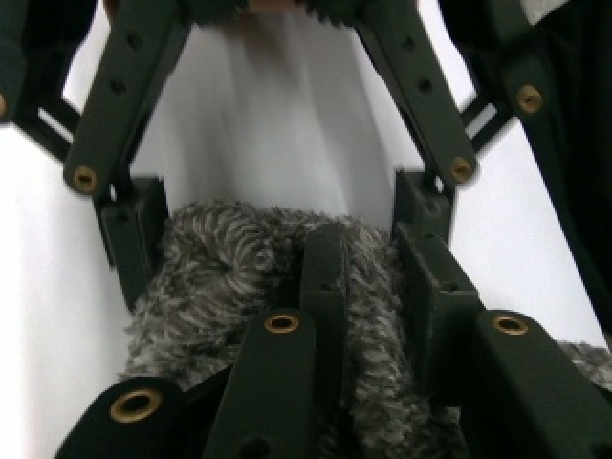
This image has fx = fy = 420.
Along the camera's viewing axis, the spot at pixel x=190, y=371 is 3.4 inches out.
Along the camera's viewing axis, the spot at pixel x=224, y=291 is 3.5 inches out.
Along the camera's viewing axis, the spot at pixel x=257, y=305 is 3.5 inches out.
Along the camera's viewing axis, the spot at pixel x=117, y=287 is 5.5 inches out.
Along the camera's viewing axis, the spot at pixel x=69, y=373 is 5.3 inches out.
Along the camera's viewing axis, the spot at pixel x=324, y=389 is 2.9 inches out.
